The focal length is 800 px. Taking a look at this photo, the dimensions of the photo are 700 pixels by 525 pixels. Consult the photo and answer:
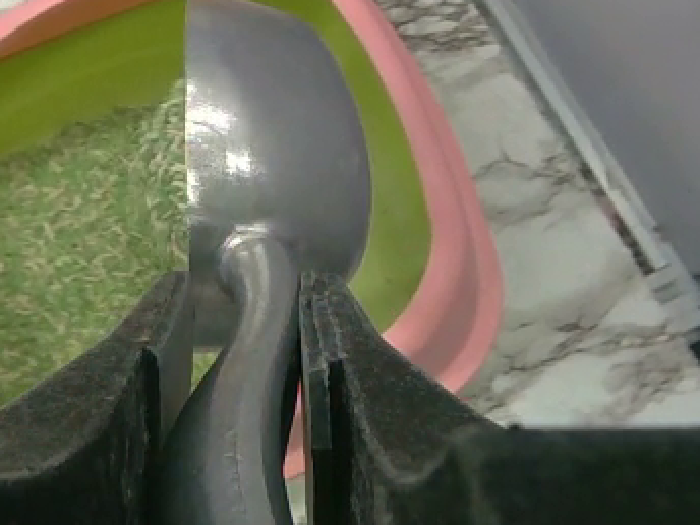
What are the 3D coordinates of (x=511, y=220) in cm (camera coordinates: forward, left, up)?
(50.7, -9.9, 2.7)

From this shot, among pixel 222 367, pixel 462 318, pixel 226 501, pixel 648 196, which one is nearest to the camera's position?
pixel 226 501

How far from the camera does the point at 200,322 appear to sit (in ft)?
0.482

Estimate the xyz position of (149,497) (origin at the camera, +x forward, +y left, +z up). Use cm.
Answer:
(9.6, 2.4, -2.8)

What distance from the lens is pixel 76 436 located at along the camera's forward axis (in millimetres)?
76

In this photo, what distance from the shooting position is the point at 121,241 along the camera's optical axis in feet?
1.629

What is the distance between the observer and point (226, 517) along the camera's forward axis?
93 millimetres

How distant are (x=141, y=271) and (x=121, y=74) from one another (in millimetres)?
127

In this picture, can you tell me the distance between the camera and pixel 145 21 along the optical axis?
44.2cm

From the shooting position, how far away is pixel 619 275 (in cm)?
49.9

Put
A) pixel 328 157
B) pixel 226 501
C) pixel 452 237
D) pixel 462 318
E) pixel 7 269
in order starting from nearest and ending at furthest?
pixel 226 501
pixel 328 157
pixel 452 237
pixel 462 318
pixel 7 269

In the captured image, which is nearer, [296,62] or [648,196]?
[296,62]

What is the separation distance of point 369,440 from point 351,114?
0.355 ft

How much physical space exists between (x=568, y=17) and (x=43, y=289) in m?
0.377

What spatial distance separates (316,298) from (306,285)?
1.1 cm

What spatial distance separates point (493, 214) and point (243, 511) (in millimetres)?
430

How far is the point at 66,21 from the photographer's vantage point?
40.3 cm

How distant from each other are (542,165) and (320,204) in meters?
0.380

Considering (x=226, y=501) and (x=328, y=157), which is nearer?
(x=226, y=501)

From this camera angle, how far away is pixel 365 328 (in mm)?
114

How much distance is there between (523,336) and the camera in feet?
1.610

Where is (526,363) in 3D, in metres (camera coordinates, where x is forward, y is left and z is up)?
(0.487, -0.102, -0.058)
